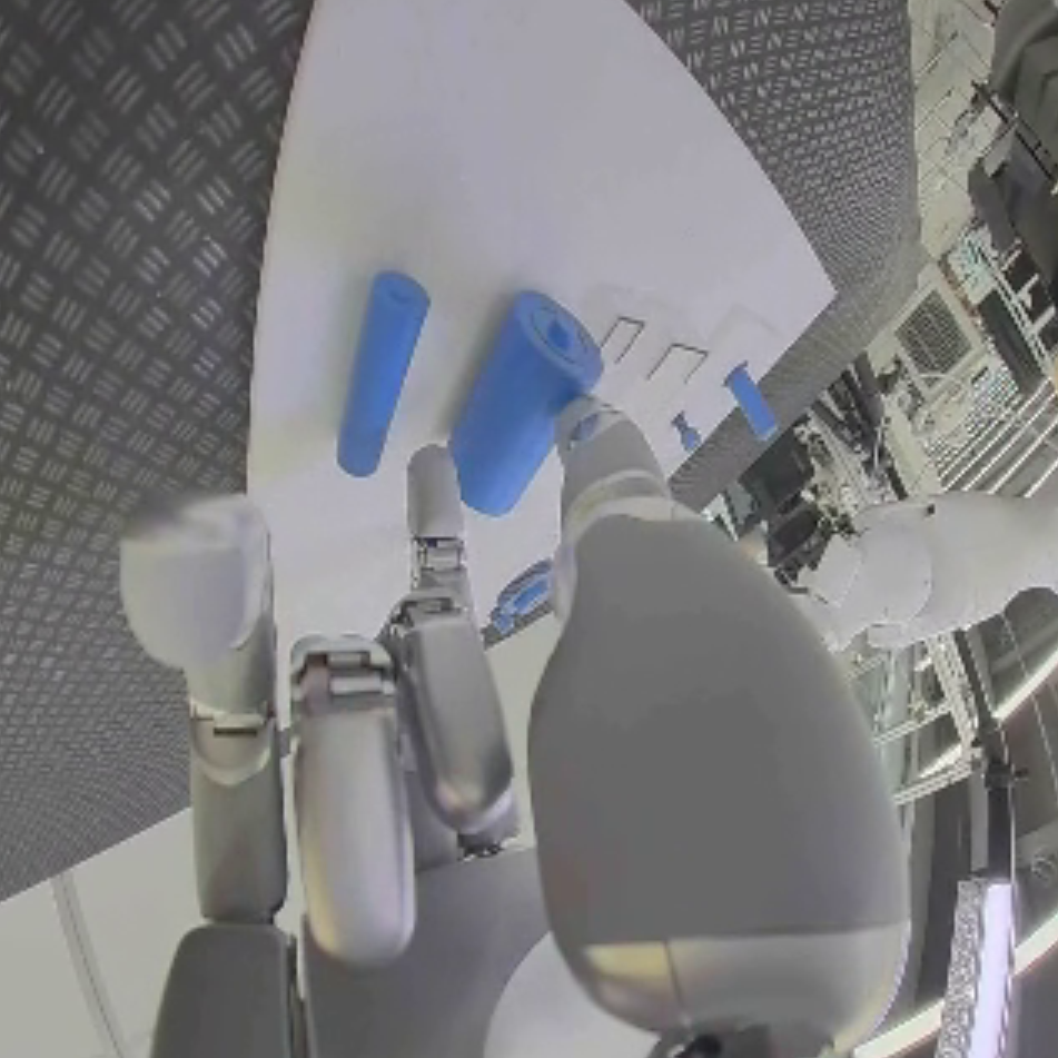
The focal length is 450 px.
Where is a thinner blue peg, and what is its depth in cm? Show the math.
Position in the image: (385, 372)
Opposite edges: (345, 469), (406, 275)
Size in pixels = sqrt((406 - 345)^2 + (469 - 275)^2) = 203 px
Real size ≈ 4.8 cm
Distance from the camera = focal length * real size / size in pixels = 450 * 4.8 / 203 = 10.6 cm
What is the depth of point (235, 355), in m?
0.090
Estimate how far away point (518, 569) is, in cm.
36.8
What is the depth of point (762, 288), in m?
0.211
